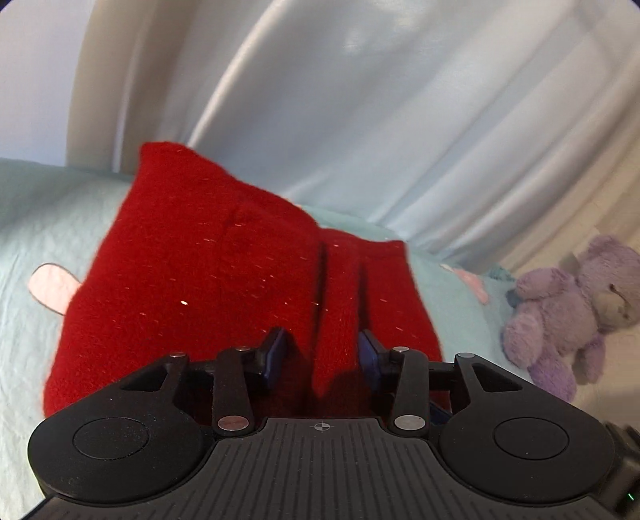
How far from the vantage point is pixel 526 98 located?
328 millimetres

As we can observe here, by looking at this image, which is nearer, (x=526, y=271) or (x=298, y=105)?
(x=298, y=105)

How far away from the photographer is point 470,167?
429mm

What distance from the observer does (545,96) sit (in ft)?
1.056

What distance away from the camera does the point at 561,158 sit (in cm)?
42.8

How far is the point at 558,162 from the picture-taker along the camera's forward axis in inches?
17.09

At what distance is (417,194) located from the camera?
0.465 meters

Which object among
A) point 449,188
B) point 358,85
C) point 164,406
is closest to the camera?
point 164,406

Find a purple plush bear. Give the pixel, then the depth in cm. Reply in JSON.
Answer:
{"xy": [559, 317], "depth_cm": 43.9}

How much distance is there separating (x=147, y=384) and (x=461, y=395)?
3.71 inches

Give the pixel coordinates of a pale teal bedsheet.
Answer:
(37, 215)

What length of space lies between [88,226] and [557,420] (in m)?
0.313

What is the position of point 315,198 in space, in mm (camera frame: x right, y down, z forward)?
(-7, -103, 442)

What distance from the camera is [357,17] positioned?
22.7 centimetres

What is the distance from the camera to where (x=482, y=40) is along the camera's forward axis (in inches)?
10.09

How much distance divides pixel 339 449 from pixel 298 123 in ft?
1.135

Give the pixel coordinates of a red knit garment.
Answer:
(193, 260)

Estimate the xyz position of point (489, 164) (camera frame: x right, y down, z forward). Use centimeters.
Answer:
(28.6, -17.3, 42.7)

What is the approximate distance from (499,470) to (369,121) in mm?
381

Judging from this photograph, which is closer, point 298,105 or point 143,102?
point 143,102
